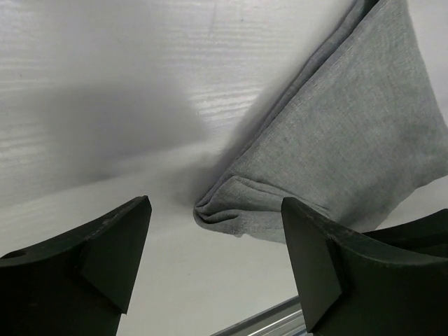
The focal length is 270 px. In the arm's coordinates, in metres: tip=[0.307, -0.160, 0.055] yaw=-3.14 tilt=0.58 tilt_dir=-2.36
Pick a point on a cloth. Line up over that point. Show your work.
Cloth: pixel (353, 136)
Going straight down, the gripper lands at: (189, 167)
Error right in the image: about 0.147 m
Error up in the image: about 0.000 m
Image right, in the arm's axes = (cos(yaw), sin(yaw)) = (cos(-3.14), sin(-3.14)) = (-1.000, -0.002)
Image up, in the arm's axes = (-sin(yaw), cos(yaw)) = (0.002, -1.000)
Move = error right * image right + error up * image up = 0.147 * (-1.000, -0.002) + 0.000 * (0.002, -1.000) = (-0.147, 0.000) m
New position = tip + move = (0.307, -0.160) + (-0.147, 0.000) = (0.160, -0.160) m
Length of the move = sqrt((-0.147)^2 + 0.000^2) = 0.147 m
Lined up before the move (within 0.02 m)? 0.147 >= 0.02, so no
